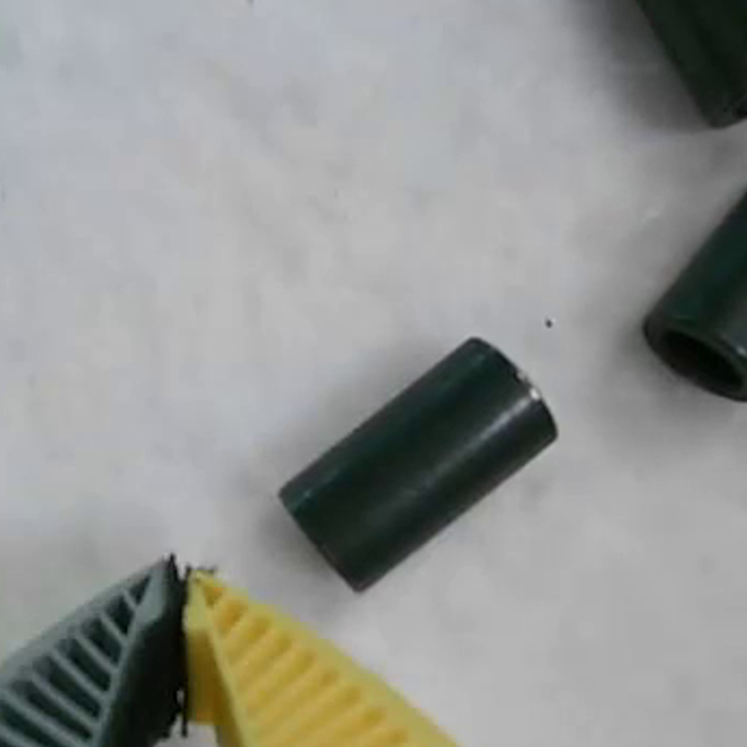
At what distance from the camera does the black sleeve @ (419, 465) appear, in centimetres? 13.8 centimetres
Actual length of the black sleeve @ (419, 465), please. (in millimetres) 38 millimetres
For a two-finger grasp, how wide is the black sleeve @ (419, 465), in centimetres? 1.9 centimetres
